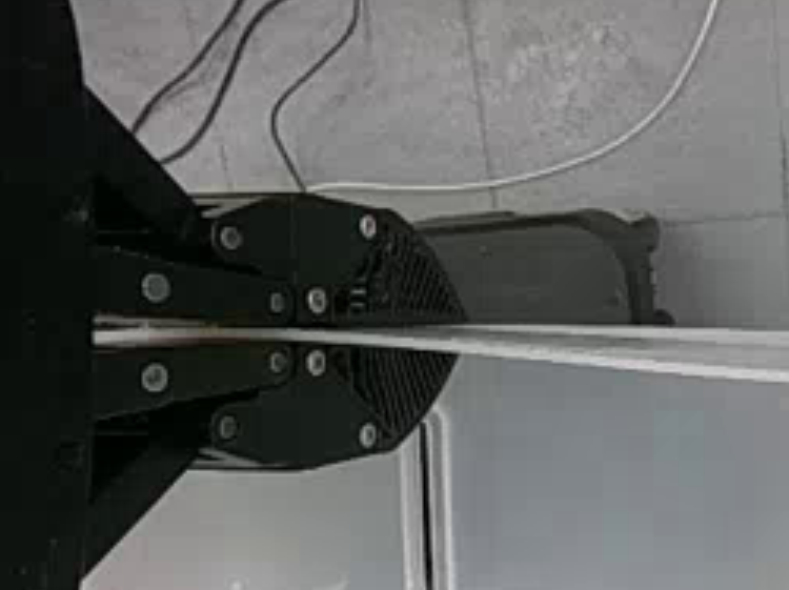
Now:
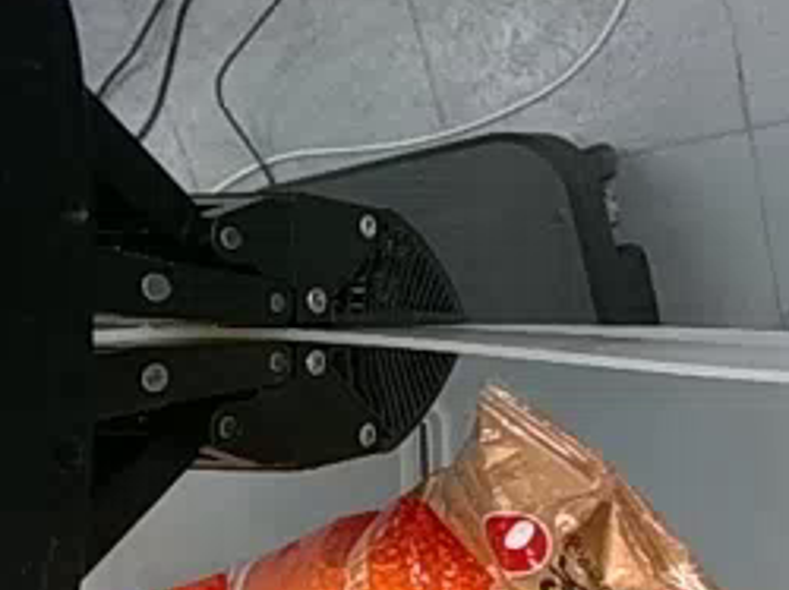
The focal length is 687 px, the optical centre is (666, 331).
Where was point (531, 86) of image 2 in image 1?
[582, 148]
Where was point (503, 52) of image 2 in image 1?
[557, 111]
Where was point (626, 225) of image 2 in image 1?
[663, 294]
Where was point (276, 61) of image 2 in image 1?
[332, 94]
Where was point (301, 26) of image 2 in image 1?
[362, 64]
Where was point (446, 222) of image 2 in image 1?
[504, 294]
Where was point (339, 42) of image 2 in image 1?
[397, 84]
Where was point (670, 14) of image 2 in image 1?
[724, 97]
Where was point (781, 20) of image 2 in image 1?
out of view
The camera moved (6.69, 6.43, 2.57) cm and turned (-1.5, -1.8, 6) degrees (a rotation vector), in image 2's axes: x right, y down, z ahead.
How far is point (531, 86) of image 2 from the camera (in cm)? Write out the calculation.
Match in image 1: (582, 148)
Lens distortion: small
Corrected for the turn = (582, 148) rotated by (1.5, 1.8, -6) degrees = (584, 138)
Shift in x = 584 - 531 = 53 px
Pixels from centre = 584 - 666 = -82 px
Depth = (focal length * move right - pixels from centre * move ahead) / shift = (687 * 6.69 - (-82) * 2.57) / 53 = (4596.03 - (-210.74)) / 53 = 4806.77 / 53 = 90.7 cm
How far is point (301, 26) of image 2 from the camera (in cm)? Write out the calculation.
Match in image 1: (362, 64)
Lens distortion: small
Corrected for the turn = (362, 64) rotated by (1.5, 1.8, -6) degrees = (358, 79)
Shift in x = 358 - 301 = 57 px
Pixels from centre = 358 - 666 = -308 px
Depth = (focal length * move right - pixels from centre * move ahead) / shift = (687 * 6.69 - (-308) * 2.57) / 57 = (4596.03 - (-791.56)) / 57 = 5387.59 / 57 = 94.5 cm
